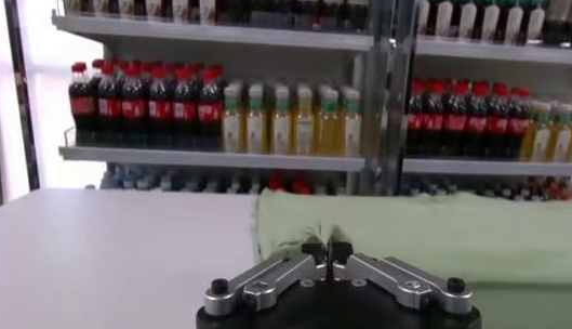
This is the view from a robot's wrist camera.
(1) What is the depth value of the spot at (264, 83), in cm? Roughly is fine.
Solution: ~121 centimeters
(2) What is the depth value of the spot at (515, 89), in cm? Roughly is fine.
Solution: ~113 centimeters
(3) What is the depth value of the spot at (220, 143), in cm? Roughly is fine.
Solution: ~109 centimeters
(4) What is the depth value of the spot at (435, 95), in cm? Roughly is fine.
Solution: ~108 centimeters
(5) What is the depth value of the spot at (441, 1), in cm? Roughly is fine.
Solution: ~104 centimeters
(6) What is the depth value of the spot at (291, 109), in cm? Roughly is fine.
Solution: ~110 centimeters
